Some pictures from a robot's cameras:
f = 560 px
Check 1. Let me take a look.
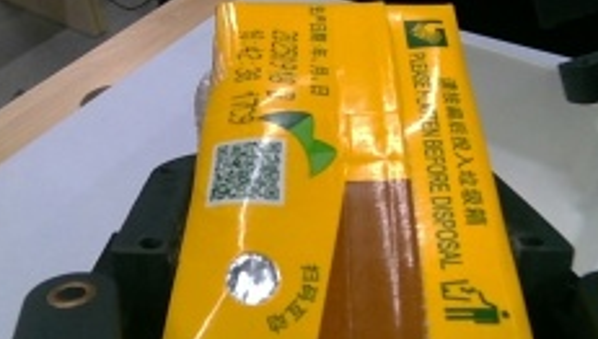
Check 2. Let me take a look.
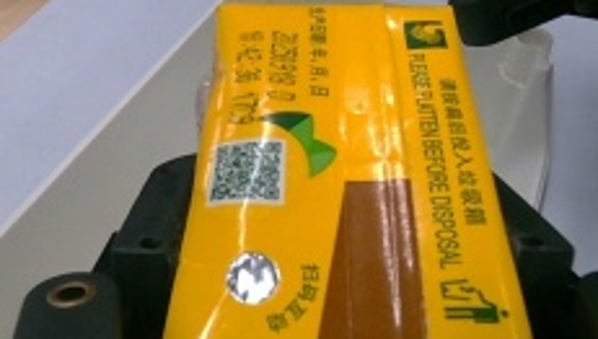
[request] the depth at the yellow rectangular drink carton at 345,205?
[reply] Roughly 7.6 cm from the viewpoint.
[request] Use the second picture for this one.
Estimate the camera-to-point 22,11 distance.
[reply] About 51.6 cm from the camera.
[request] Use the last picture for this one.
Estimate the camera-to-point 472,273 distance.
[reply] 7.2 cm or so.
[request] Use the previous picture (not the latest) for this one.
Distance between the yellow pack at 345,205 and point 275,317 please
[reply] They're about 1.8 cm apart.
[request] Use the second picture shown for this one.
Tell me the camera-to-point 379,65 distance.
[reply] Maybe 9.1 cm.
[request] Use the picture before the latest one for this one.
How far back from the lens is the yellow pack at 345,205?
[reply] Approximately 7.6 cm.
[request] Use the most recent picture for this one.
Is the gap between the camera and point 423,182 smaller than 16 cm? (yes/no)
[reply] Yes
